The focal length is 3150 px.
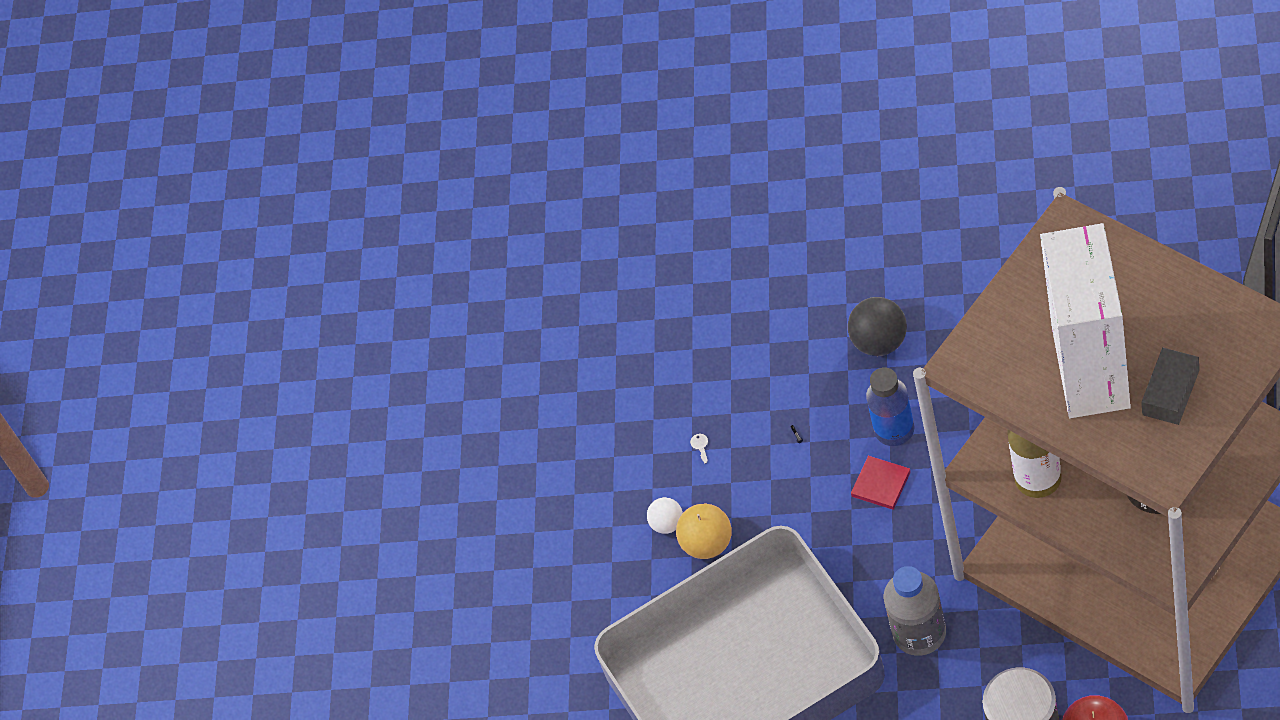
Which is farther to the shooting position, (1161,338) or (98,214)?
(98,214)

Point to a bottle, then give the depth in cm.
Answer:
(889,408), 343.5 cm

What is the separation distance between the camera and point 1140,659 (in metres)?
3.299

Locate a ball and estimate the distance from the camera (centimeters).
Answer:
(664, 515), 346.5 centimeters

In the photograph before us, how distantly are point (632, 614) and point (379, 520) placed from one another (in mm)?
352

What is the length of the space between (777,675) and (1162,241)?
679 millimetres

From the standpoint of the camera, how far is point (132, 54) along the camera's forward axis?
3.986 meters

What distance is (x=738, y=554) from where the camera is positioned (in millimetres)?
3411

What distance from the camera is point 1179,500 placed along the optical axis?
2922 millimetres

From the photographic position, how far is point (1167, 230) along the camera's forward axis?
3.583 metres

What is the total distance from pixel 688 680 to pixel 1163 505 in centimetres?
67.5

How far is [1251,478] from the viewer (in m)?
3.152

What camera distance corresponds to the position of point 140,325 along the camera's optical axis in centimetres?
376.8

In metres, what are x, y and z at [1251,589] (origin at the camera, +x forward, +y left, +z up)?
(3.318, -0.644, -0.242)

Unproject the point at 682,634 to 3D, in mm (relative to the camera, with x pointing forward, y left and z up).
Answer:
(3424, -46, -298)

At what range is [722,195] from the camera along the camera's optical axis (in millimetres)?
3716

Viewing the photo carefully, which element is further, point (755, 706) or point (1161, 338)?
point (755, 706)

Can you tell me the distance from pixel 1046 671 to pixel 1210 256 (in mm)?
544
